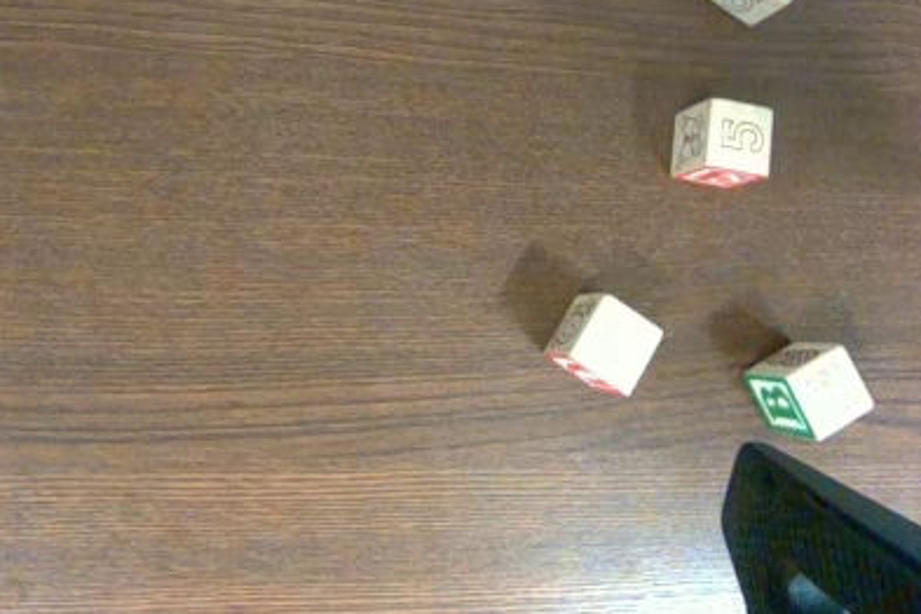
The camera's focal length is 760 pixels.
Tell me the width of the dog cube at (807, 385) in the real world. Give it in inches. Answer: 1.7 in.
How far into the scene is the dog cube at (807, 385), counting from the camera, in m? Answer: 0.315 m.
